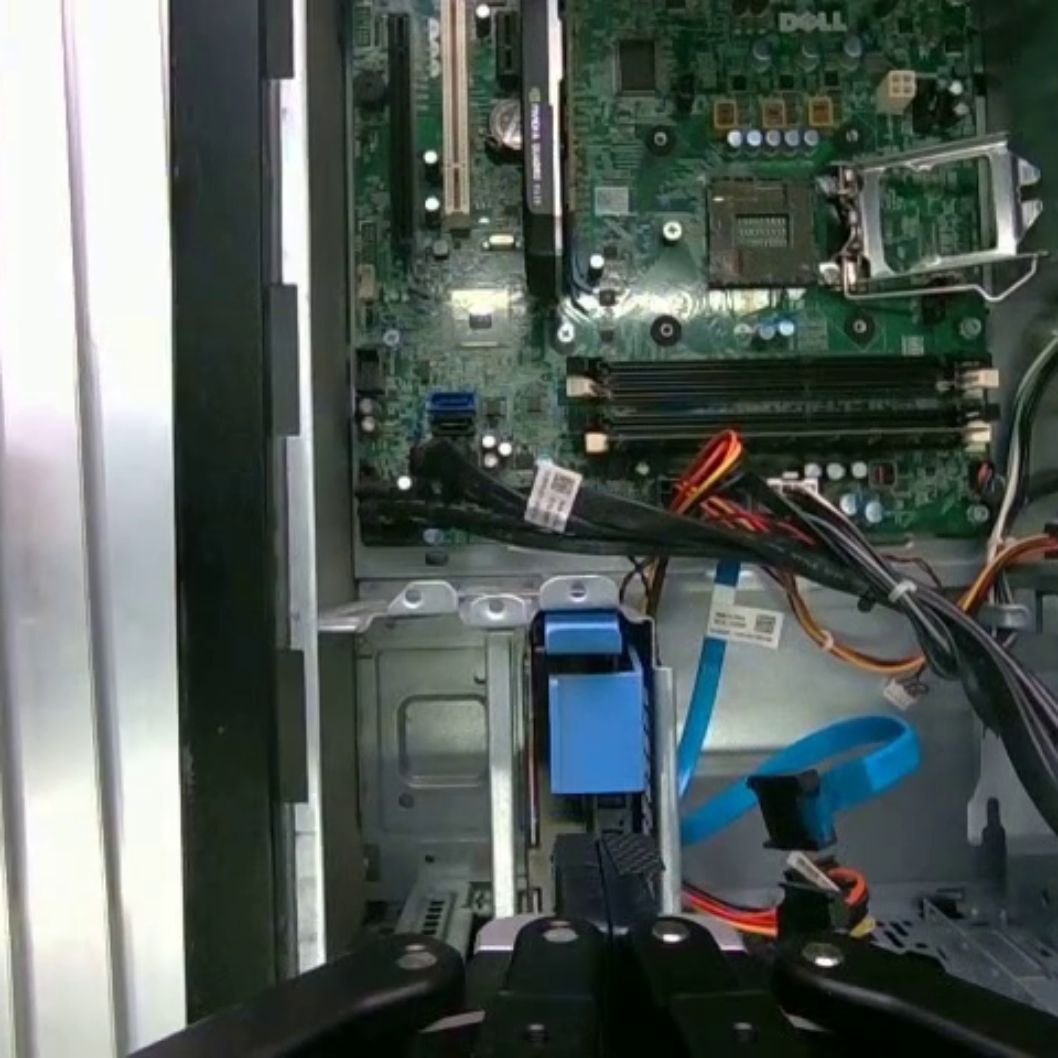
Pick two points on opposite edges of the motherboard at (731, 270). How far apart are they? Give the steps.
Actual size ≈ 22.2 cm
Endpoints: (353, 270), (944, 270)
Apparent size = 944 - 353 = 591 px
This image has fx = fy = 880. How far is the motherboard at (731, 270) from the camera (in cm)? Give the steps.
Depth = focal length · actual size / apparent size = 880 · 22.2 / 591 = 33.1 cm
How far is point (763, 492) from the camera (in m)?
0.289
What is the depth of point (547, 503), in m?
0.263
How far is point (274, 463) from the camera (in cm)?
18.1
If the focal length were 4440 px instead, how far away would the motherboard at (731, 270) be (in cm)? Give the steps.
Depth = focal length · actual size / apparent size = 4440 · 22.2 / 591 = 166.8 cm
